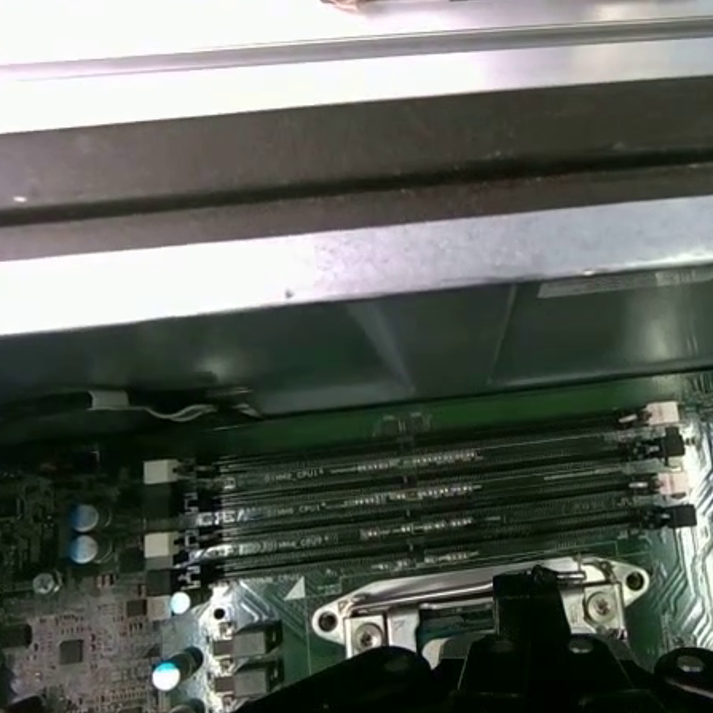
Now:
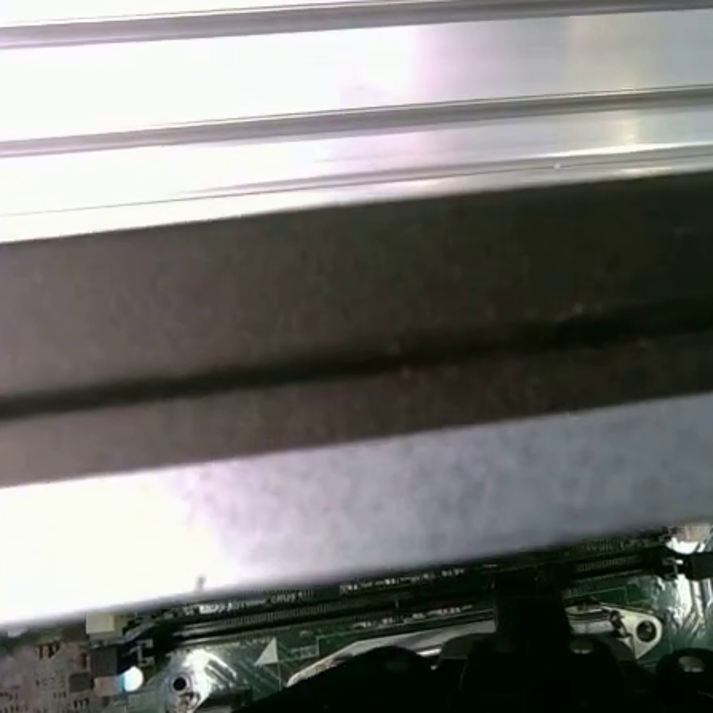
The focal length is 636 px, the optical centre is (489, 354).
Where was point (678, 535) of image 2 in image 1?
[663, 488]
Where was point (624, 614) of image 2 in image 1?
[614, 565]
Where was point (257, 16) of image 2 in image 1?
[301, 46]
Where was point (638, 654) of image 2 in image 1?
[628, 602]
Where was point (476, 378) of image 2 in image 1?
[443, 196]
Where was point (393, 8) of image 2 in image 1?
[418, 39]
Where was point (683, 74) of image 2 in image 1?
hidden
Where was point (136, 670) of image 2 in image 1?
[184, 595]
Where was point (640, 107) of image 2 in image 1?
hidden
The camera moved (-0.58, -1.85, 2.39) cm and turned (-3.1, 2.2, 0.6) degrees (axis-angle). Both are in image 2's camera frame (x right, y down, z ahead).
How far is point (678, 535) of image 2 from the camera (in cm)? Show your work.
Match in image 1: (663, 488)
Lens distortion: small
With the camera's turn undone = (663, 488) rotated by (3.1, -2.2, -0.6) degrees = (637, 450)
Shift in y = 450 − 535 = -85 px
Pixels from centre = 450 − 354 = 96 px
Depth = (focal length × move down − pixels from centre × move ahead) / shift = (636 × (-1.85) − 96 × 2.39) / (-85) = (-1176.6 − 229.44) / (-85) = -1406.04 / (-85) = 16.5 cm
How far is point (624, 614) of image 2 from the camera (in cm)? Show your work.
Match in image 1: (614, 565)
Lens distortion: small
With the camera's turn undone = (614, 565) rotated by (3.1, -2.2, -0.6) degrees = (589, 525)
Shift in y = 525 − 614 = -89 px
Pixels from centre = 525 − 354 = 171 px
Depth = (focal length × move down − pixels from centre × move ahead) / shift = (636 × (-1.85) − 171 × 2.39) / (-89) = (-1176.6 − 408.69) / (-89) = -1585.29 / (-89) = 17.8 cm
